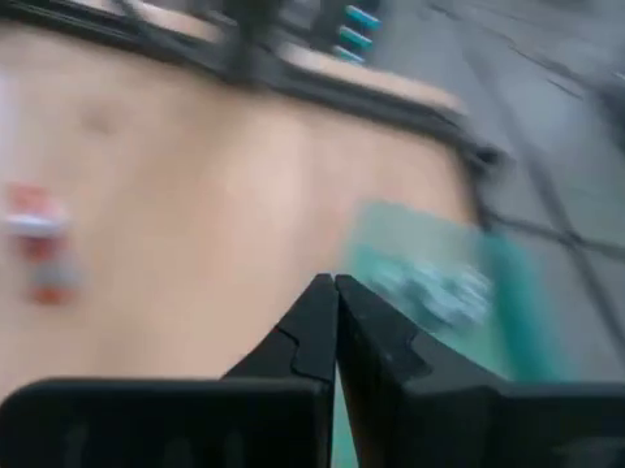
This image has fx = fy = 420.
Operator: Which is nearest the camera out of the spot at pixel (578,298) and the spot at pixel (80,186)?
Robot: the spot at pixel (80,186)
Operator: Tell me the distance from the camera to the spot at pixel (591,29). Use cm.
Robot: 463.6 cm
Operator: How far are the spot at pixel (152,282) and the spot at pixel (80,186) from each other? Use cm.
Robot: 14.8 cm
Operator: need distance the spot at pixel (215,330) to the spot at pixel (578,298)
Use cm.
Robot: 202.4 cm
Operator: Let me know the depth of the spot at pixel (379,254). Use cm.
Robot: 48.6 cm
